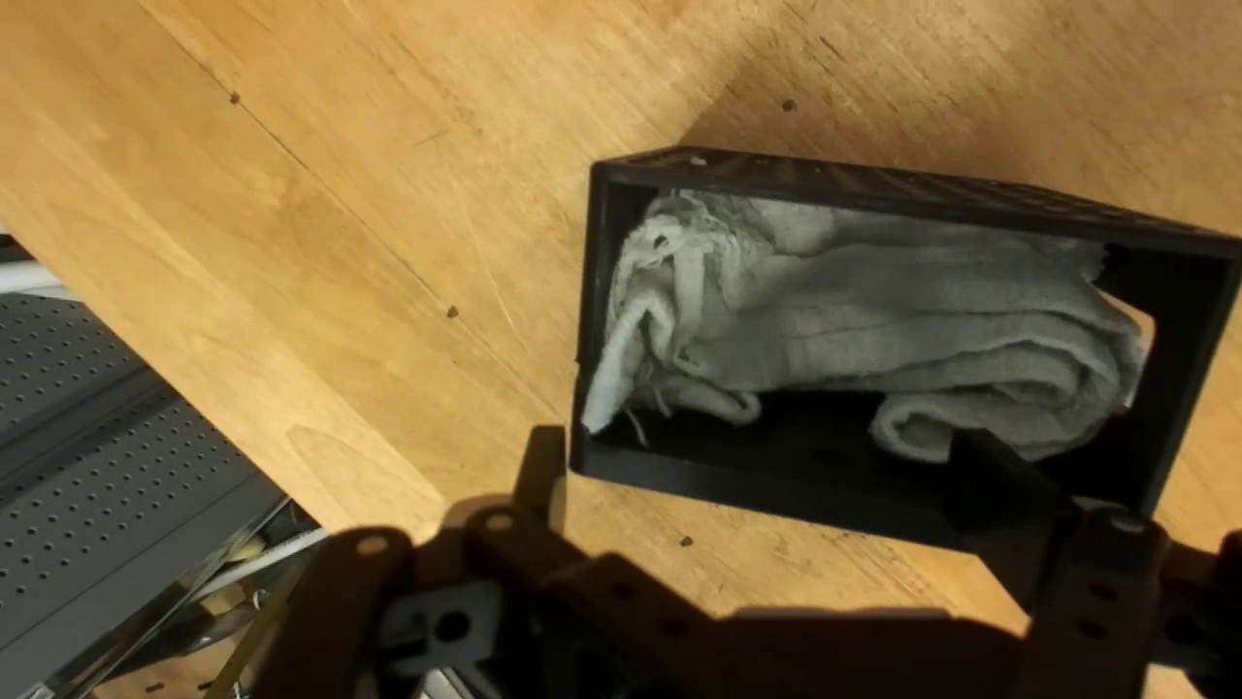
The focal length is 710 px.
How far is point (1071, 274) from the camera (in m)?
0.182
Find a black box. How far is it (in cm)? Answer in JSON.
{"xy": [737, 476], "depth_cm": 17.4}
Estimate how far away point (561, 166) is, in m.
0.298
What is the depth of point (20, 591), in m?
0.782
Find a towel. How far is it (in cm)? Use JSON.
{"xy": [873, 312], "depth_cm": 19.6}
